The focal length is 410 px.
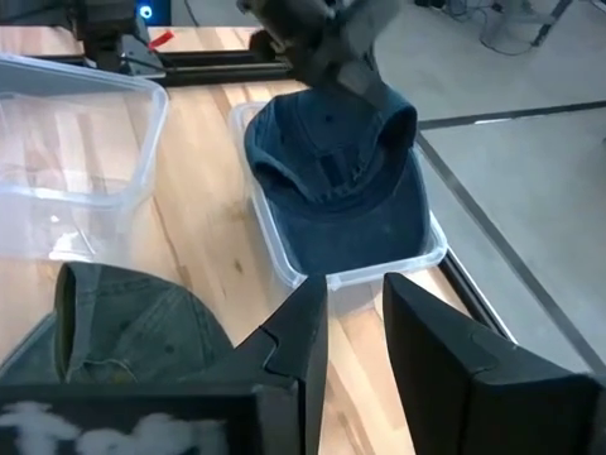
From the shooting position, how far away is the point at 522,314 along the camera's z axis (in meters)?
1.65

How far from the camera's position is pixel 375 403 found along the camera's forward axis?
0.46m

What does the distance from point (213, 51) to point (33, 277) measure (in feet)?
1.69

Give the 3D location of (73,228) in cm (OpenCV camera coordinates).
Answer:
(-22.8, 0.1, 42.0)

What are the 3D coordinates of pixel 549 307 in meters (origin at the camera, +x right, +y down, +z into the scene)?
(1.060, 0.344, 1.700)

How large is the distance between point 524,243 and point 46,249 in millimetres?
1962

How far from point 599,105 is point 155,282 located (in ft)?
11.61

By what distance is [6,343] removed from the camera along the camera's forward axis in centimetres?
42.2

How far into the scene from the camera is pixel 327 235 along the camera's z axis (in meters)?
0.48

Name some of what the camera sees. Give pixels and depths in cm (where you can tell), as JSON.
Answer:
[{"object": "blue hat", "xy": [337, 164], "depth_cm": 49.6}, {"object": "shallow clear tray", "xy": [288, 269]}]

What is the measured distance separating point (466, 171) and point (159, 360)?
6.647 ft

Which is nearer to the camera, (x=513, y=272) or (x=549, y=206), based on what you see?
(x=513, y=272)

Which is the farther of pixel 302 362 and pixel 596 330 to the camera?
pixel 596 330

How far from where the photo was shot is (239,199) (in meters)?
0.60

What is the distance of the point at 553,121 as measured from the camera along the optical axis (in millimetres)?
2611

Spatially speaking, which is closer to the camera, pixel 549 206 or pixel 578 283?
pixel 578 283

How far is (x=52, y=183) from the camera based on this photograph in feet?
1.78

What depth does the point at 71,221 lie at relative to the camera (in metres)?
0.41
